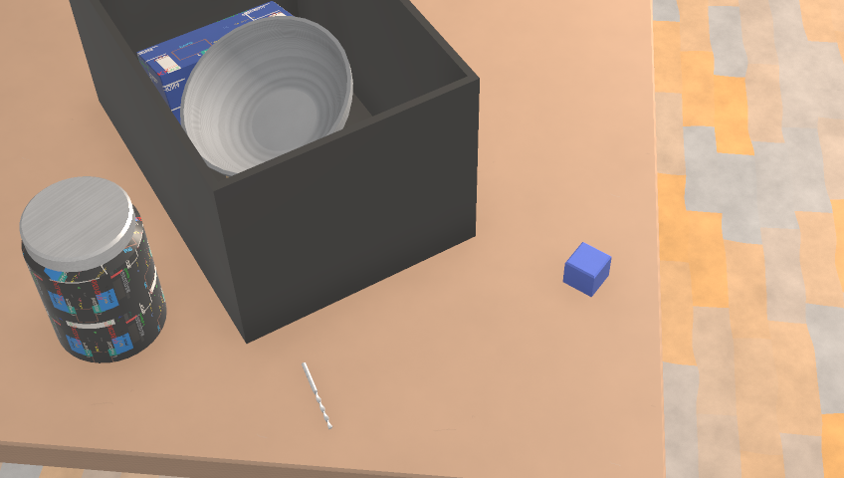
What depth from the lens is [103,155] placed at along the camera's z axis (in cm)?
105.1

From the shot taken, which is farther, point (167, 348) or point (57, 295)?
point (167, 348)

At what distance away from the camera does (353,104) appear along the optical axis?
1.081 m

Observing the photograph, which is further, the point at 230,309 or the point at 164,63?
the point at 164,63

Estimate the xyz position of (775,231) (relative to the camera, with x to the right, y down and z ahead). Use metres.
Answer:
(0.580, -0.012, 2.051)

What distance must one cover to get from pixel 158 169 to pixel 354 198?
0.175 meters

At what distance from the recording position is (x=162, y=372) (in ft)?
2.992

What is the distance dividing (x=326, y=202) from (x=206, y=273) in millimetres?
146

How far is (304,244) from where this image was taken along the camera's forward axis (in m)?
0.882

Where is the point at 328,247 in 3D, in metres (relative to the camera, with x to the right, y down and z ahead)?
(-0.067, 0.006, 0.899)

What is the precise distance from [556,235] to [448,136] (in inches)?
6.02

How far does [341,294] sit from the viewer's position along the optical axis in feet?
3.108

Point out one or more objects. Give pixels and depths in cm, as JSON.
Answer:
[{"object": "jar", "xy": [93, 269], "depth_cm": 83.7}, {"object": "block", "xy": [586, 269], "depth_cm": 93.4}]

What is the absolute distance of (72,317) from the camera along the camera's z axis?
2.849 ft

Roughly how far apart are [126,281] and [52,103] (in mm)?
301

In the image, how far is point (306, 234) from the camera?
2.871 ft

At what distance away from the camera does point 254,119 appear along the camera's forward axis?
0.981 meters
